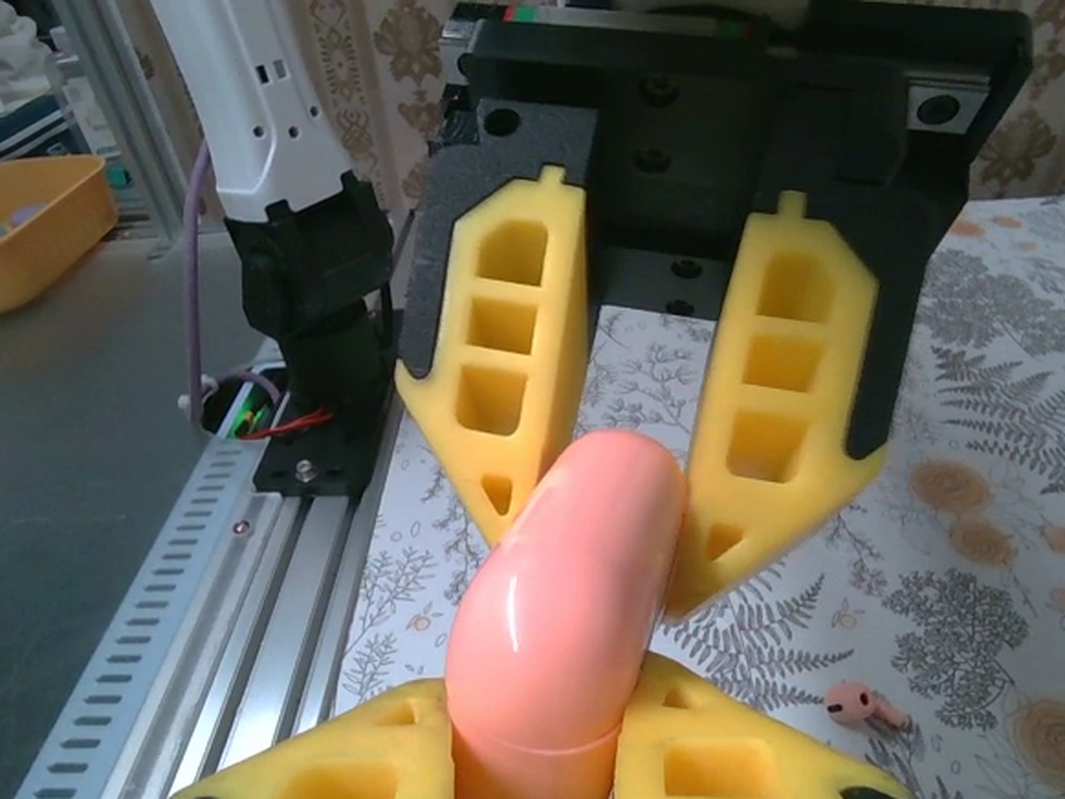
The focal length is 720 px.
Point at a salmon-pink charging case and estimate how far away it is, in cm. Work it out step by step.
Pixel: (559, 609)
Opposite edges: (457, 618), (638, 668)
Size in the image = √((638 - 457)² + (668 - 618)²) = 188 px
Physical size ≈ 2.0 cm
Distance = focal length · physical size / size in the image = 720 · 2.0 / 188 = 7.7 cm
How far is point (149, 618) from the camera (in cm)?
37.5
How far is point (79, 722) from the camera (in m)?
0.334
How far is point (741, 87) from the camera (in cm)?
11.2
